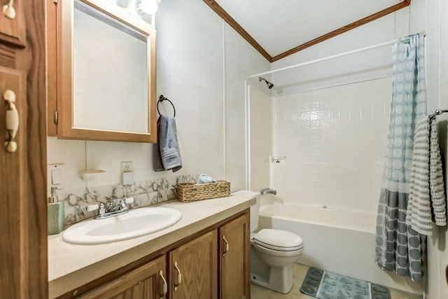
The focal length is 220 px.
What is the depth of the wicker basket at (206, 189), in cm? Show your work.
Endpoints: (176, 193), (230, 188)
Physical size ≈ 38.9 cm
Apparent size = √((230 - 176)² + (193 - 188)²) = 54 px
Distance from the camera = focal length · physical size / apparent size = 220 · 38.9 / 54 = 158.5 cm
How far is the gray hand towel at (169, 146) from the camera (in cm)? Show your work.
Endpoints: (167, 115), (167, 170)
Physical size ≈ 36.4 cm
Apparent size = 170 - 115 = 55 px
Distance from the camera = focal length · physical size / apparent size = 220 · 36.4 / 55 = 145.6 cm
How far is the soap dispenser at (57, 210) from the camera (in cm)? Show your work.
Endpoints: (55, 186), (55, 234)
Physical size ≈ 19.7 cm
Apparent size = 234 - 186 = 48 px
Distance from the camera = focal length · physical size / apparent size = 220 · 19.7 / 48 = 90.3 cm
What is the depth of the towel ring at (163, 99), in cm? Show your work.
Endpoints: (160, 95), (160, 115)
Physical size ≈ 14.4 cm
Apparent size = 115 - 95 = 20 px
Distance from the camera = focal length · physical size / apparent size = 220 · 14.4 / 20 = 158.4 cm
